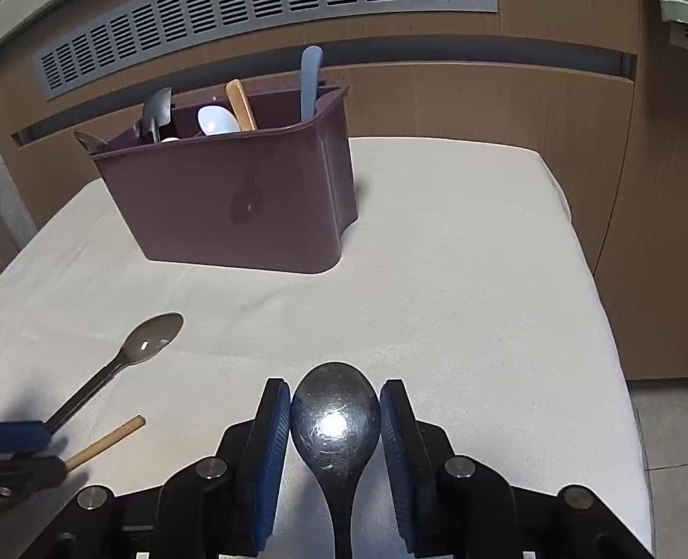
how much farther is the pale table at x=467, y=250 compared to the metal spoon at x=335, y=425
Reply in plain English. I'd say 15.1 cm.
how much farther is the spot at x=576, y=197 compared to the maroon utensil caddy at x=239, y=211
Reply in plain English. I'd say 15.2 cm.
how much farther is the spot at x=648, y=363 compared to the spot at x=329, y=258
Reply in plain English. I'd say 28.4 cm.
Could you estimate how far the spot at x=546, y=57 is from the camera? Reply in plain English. 31.7 cm, roughly.
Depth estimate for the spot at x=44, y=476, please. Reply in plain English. Roughly 13.9 cm.
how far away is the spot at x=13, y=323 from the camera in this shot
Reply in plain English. I'd say 28.0 cm.
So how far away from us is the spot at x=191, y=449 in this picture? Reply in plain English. Maybe 18.0 cm.
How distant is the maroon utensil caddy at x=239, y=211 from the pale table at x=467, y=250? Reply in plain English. Approximately 15.3 cm.
